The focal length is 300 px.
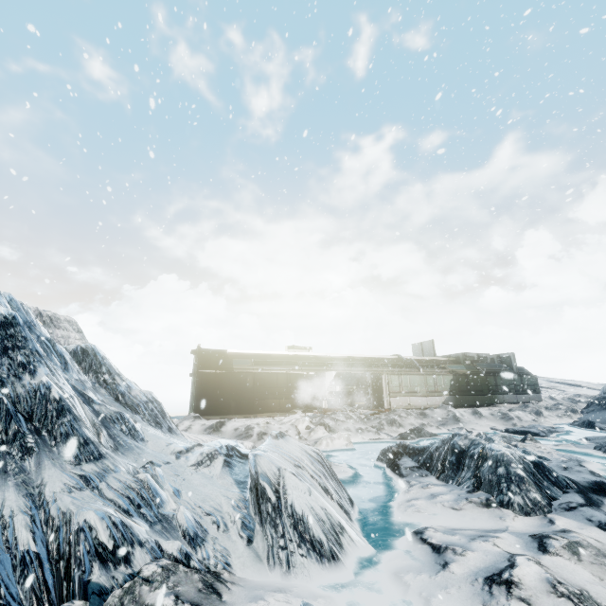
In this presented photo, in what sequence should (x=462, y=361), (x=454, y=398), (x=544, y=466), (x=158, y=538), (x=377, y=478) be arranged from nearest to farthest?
(x=158, y=538) → (x=544, y=466) → (x=377, y=478) → (x=454, y=398) → (x=462, y=361)

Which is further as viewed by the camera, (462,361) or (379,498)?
(462,361)

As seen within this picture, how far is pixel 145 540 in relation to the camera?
3.88 m

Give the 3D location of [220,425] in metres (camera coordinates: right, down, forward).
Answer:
(-3.98, 5.90, 14.57)

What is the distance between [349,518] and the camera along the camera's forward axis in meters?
5.76

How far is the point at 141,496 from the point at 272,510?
199 centimetres

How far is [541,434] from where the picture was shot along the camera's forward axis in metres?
15.9

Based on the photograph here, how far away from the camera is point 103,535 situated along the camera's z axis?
11.8 feet

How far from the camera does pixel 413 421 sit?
19.0m

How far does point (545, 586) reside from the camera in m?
3.51

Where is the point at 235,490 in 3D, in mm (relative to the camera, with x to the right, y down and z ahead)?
(-1250, 3470, 5594)

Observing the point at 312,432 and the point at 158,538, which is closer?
the point at 158,538

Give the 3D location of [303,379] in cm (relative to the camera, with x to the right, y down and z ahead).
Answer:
(3, 542, 2155)

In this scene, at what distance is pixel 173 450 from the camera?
21.5 ft

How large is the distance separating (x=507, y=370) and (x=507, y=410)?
6084 mm

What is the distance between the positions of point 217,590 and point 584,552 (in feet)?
16.5

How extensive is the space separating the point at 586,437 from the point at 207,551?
717 inches

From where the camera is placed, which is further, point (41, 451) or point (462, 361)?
point (462, 361)

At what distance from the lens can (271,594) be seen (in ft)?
12.2

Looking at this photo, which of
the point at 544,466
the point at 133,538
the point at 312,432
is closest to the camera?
the point at 133,538

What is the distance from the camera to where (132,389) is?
894cm

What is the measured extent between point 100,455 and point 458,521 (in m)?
6.57

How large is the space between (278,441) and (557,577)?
4636 millimetres
